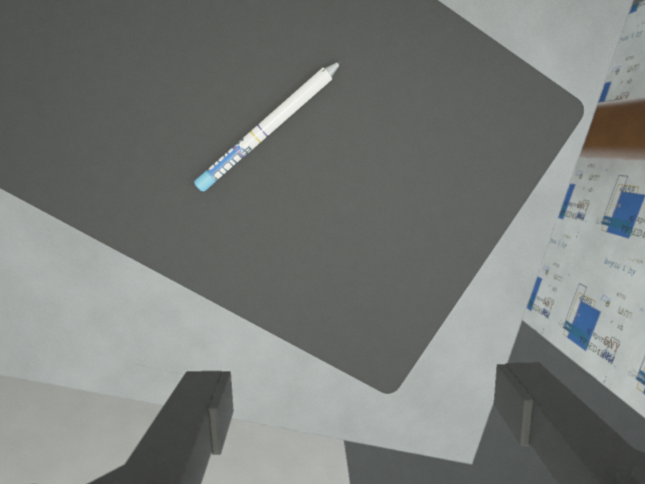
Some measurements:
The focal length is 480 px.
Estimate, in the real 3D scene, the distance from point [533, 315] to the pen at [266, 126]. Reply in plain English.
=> About 745 mm apart.
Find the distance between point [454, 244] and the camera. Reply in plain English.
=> I'd estimate 340 mm.
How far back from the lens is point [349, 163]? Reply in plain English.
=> I'd say 325 mm.
